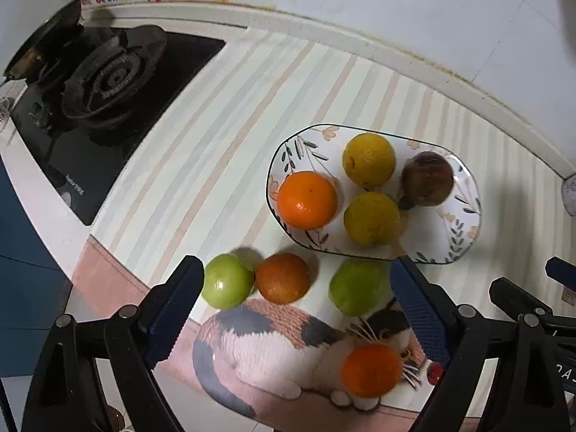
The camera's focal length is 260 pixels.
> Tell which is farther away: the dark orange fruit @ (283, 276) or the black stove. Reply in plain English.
It's the black stove.
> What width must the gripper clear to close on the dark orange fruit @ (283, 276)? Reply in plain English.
Maybe 2.1 inches.
